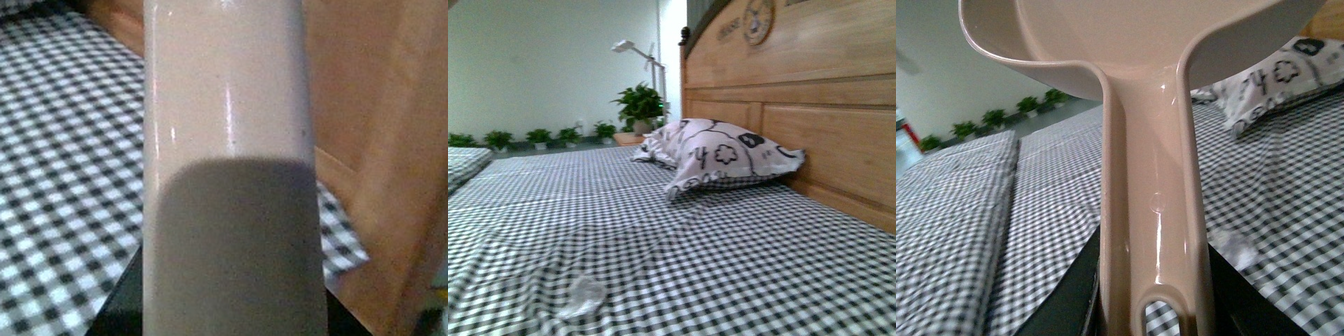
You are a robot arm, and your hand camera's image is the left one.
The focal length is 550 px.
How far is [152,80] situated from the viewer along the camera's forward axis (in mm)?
76

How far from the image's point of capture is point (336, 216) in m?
0.453

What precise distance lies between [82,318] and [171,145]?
0.317 metres

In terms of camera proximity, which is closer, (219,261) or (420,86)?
(219,261)

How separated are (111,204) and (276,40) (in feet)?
1.271

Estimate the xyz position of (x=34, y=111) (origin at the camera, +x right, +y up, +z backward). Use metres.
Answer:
(-0.198, 0.059, -0.549)

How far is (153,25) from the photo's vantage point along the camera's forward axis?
0.257 ft

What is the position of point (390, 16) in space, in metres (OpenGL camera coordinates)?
(0.112, 0.104, -0.376)

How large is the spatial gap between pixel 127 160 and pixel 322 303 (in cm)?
43.1

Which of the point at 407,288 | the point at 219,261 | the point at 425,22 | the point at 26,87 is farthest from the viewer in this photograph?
the point at 26,87

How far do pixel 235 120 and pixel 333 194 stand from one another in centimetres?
41.1

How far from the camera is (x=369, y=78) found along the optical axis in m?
0.407

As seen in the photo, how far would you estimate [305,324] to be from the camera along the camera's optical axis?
69 mm

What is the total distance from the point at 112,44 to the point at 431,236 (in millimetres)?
445

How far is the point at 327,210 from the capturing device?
1.496 ft

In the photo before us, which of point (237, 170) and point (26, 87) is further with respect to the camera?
point (26, 87)

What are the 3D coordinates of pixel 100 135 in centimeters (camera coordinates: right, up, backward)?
(-12.0, 3.1, -51.8)

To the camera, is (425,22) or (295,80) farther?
(425,22)

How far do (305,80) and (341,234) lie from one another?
0.375 meters

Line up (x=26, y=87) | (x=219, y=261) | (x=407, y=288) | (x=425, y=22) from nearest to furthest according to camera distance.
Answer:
1. (x=219, y=261)
2. (x=425, y=22)
3. (x=407, y=288)
4. (x=26, y=87)

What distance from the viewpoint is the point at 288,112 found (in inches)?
2.88

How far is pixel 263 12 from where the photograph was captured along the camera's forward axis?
0.075 metres

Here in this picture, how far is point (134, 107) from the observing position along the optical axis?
0.562 meters
